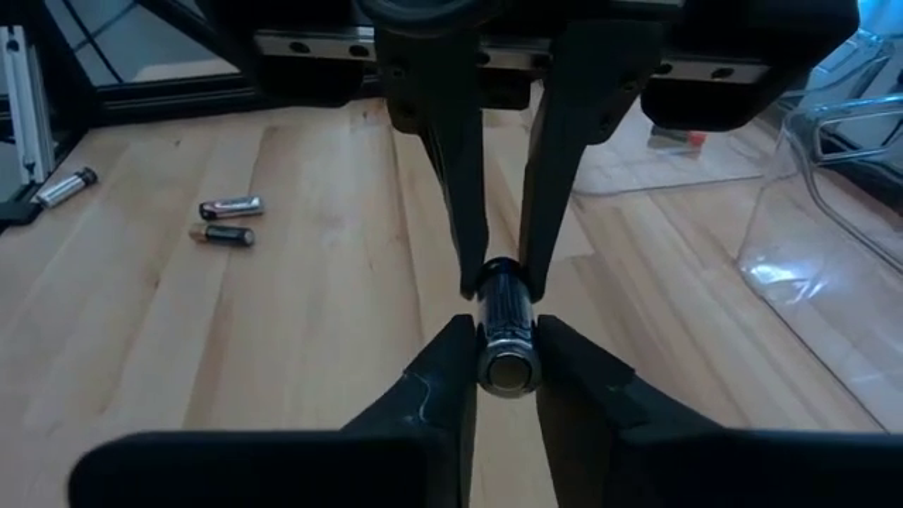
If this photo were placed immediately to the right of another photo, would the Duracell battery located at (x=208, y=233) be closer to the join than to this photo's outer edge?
yes
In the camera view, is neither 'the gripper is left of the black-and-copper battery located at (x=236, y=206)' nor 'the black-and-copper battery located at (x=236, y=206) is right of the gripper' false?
no
